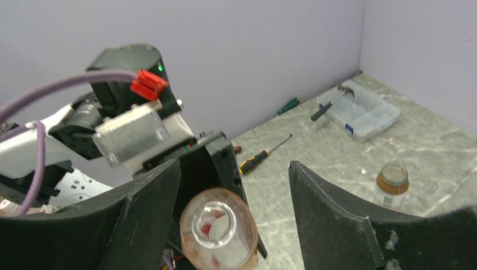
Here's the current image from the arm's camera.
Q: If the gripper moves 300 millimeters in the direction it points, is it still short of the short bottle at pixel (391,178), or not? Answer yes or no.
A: no
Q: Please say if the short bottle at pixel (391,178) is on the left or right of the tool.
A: right
